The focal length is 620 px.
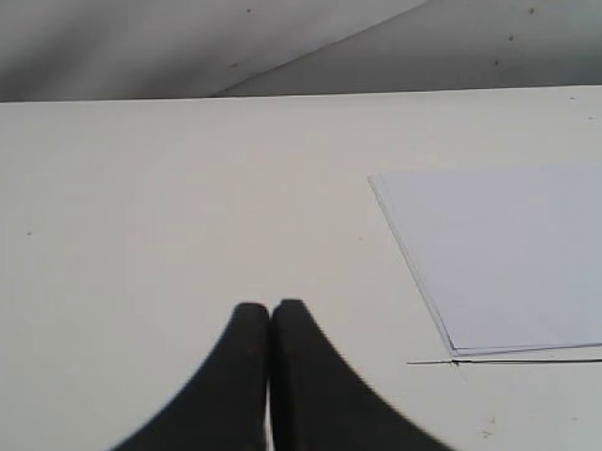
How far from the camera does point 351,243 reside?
484mm

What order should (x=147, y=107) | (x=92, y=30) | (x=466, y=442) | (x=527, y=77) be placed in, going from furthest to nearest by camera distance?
(x=527, y=77) > (x=92, y=30) > (x=147, y=107) > (x=466, y=442)

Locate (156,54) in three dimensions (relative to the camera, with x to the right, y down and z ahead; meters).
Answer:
(-0.192, -0.227, 0.807)

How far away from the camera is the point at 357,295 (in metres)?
0.435

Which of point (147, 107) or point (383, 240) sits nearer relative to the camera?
point (383, 240)

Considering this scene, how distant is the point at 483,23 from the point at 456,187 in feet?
1.285

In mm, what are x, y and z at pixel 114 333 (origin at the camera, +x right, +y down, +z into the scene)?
(-120, 70, 397)

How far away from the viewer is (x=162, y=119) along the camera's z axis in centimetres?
65.6

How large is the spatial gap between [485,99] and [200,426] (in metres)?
0.693

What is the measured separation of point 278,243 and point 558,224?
0.225 m

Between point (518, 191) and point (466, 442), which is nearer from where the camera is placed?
point (466, 442)

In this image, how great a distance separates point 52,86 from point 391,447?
845 millimetres

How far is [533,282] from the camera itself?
45.3 centimetres

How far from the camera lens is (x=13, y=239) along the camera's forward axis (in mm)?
475

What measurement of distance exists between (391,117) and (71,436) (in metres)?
0.462

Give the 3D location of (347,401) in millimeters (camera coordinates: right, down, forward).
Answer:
(6, 23, 81)

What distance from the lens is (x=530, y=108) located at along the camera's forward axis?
689mm

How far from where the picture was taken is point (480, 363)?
389 millimetres

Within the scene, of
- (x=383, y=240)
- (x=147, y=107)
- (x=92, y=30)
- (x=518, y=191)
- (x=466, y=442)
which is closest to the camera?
(x=466, y=442)

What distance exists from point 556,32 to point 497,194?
437 mm

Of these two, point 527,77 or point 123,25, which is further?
point 527,77

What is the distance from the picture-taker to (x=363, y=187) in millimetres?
549

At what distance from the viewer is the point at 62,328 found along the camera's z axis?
0.400m
